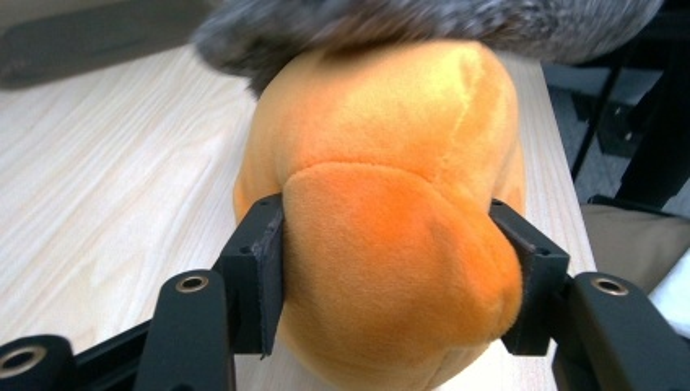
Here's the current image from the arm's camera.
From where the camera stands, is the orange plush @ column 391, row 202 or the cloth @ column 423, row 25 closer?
orange plush
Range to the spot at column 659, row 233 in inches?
12
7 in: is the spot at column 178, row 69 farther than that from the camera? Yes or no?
Yes.
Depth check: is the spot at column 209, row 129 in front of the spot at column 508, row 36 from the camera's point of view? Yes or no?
No.
